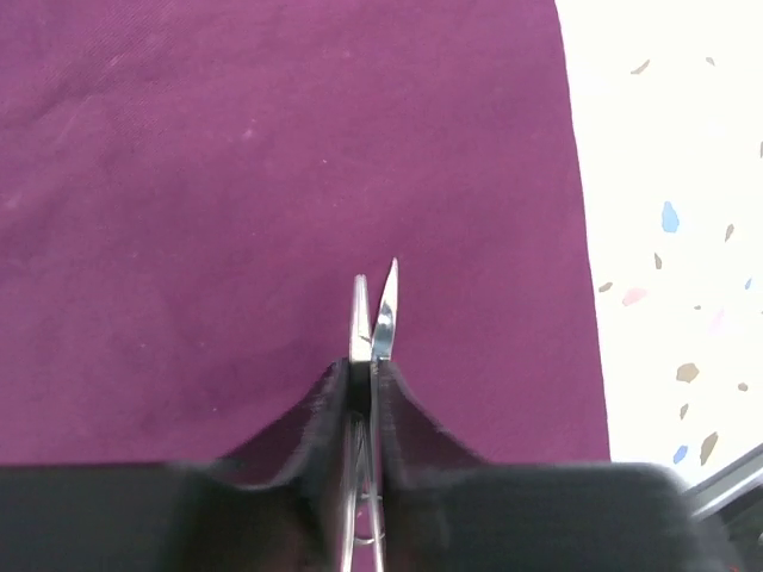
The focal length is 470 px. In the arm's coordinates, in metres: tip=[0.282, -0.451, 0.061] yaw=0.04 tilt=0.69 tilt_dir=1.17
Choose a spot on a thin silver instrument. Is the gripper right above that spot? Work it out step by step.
Thin silver instrument: at (379, 350)
Spot straight below the gripper: (331, 327)
Gap right in the image ≈ 0.021 m
Gap up in the image ≈ -0.012 m
Image right, in the arm's axes = (cos(yaw), sin(yaw)) = (cos(0.04), sin(0.04)) = (0.999, 0.040)
Image up, in the arm's axes = (-sin(yaw), cos(yaw)) = (-0.040, 0.999)
Move = gap right · image right + gap up · image up = 0.021 · (0.999, 0.040) + (-0.012) · (-0.040, 0.999) = (0.021, -0.011) m
Goal = tip + move = (0.282, -0.451) + (0.021, -0.011) = (0.303, -0.462) m
Length of the move = √(0.021² + (-0.011)²) = 0.024 m
Lined up (within 0.02 m)? 0.024 ≥ 0.02, so no
